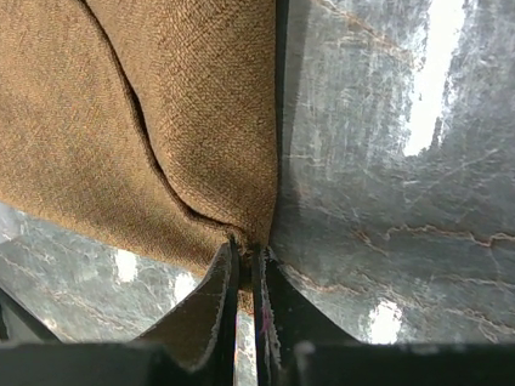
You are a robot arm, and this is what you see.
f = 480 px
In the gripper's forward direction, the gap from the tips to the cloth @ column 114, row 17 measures 7.3 cm.
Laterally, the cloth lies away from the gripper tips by 4.7 cm left.
